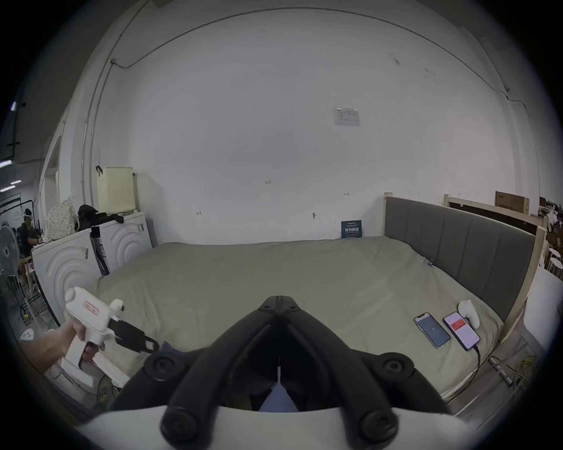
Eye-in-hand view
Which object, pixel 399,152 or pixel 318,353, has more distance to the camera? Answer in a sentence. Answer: Pixel 399,152 is more distant.
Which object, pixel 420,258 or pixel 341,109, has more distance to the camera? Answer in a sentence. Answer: Pixel 341,109 is more distant.
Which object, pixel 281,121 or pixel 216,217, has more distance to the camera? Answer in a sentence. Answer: Pixel 216,217 is more distant.
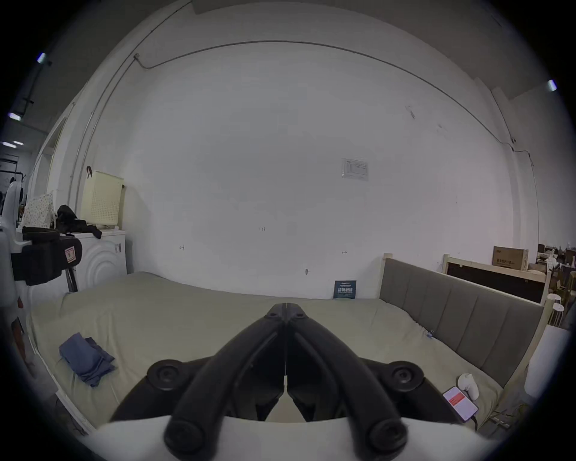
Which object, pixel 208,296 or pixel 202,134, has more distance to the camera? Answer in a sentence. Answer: Pixel 202,134 is more distant.
